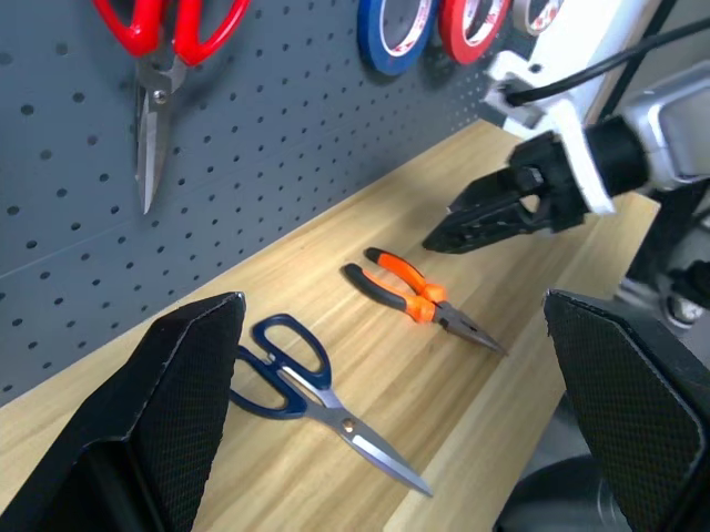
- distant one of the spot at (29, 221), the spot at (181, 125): the spot at (181, 125)
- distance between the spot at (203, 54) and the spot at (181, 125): 65 mm
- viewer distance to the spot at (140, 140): 246 mm
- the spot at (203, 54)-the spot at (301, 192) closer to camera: the spot at (203, 54)
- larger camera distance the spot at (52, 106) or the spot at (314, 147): the spot at (314, 147)
